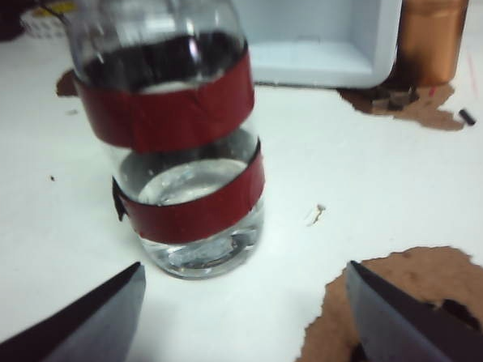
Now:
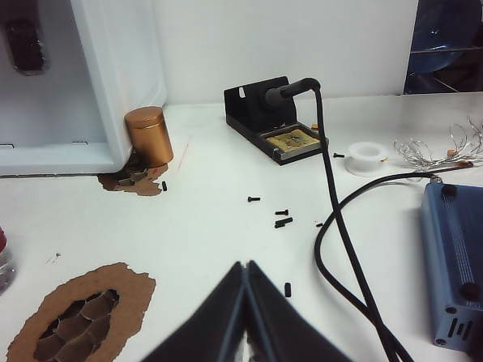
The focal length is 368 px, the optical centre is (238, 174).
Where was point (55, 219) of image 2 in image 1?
[295, 148]
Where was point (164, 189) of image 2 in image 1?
[468, 122]
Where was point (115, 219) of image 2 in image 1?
[397, 161]
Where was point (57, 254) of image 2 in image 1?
[320, 207]
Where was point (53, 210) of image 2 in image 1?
[287, 134]
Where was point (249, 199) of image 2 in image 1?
out of view
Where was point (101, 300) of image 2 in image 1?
[447, 321]
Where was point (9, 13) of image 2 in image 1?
out of view
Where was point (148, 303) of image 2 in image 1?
out of view
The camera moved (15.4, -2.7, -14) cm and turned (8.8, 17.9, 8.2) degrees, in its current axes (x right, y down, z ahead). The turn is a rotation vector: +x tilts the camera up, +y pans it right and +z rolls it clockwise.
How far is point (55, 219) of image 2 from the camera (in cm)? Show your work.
Same point in image 1: (295, 148)
Lens distortion: small
Corrected for the turn = (295, 148) rotated by (-8.8, -17.9, -8.2) degrees = (179, 205)
Shift in x = 179 - 55 = 124 px
Pixels from centre = 179 - 238 = -59 px
Depth = (focal length * move right - pixels from centre * move ahead) / shift = (368 * 15.4 - (-59) * (-14)) / 124 = (5667.2 - 826) / 124 = 4841.2 / 124 = 39.0 cm
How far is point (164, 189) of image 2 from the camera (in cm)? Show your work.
Same point in image 1: (468, 122)
Lens distortion: small
Corrected for the turn = (468, 122) rotated by (-8.8, -17.9, -8.2) degrees = (324, 162)
Shift in x = 324 - 164 = 160 px
Pixels from centre = 324 - 238 = 86 px
Depth = (focal length * move right - pixels from centre * move ahead) / shift = (368 * 15.4 - 86 * (-14)) / 160 = (5667.2 - (-1204)) / 160 = 6871.2 / 160 = 42.9 cm
